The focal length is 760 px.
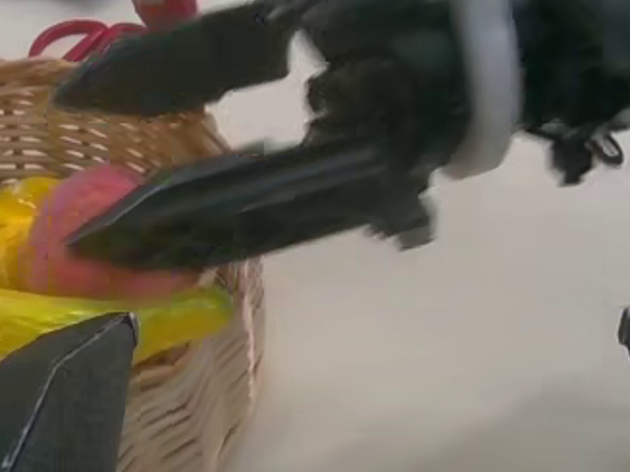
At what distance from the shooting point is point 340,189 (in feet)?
0.56

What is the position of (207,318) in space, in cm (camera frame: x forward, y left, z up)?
(19.2, 2.7, -2.1)

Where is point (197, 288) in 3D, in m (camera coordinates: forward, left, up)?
(0.195, 0.030, -0.013)

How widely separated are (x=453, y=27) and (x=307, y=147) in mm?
43

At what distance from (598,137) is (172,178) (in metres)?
0.12

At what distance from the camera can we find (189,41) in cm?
23.7

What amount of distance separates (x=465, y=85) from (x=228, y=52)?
0.287ft

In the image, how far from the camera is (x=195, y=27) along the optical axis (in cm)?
23.6

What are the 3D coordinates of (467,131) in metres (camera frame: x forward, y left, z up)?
(0.183, -0.036, 0.025)

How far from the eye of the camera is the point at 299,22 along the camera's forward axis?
0.21 m

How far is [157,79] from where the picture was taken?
242 mm

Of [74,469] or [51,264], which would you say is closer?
[74,469]

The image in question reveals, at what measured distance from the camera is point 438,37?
0.18m

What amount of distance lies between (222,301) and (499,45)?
0.297 ft

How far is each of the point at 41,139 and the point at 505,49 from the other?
0.25 m

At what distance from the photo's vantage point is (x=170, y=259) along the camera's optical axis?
0.17m

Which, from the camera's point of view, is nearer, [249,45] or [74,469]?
[74,469]

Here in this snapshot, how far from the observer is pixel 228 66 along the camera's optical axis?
23.9 centimetres

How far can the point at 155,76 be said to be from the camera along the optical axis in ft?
0.79

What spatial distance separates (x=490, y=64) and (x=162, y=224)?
0.08 metres
